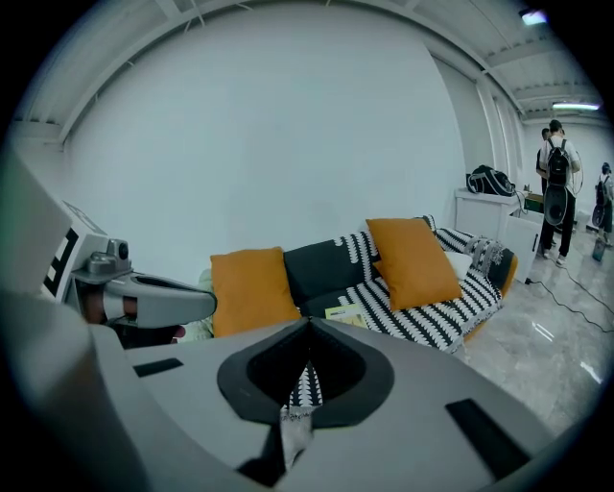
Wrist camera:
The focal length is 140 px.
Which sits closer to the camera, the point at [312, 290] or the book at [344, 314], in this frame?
Looks like the book at [344, 314].
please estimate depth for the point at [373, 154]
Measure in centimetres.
Close to 75.2 cm.
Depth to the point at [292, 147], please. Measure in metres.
I'd say 0.688 m.
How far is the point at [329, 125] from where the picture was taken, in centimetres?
Estimated at 67.4 cm.
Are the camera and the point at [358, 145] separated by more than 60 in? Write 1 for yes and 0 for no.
0
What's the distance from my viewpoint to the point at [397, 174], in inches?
Depth: 31.6 in.
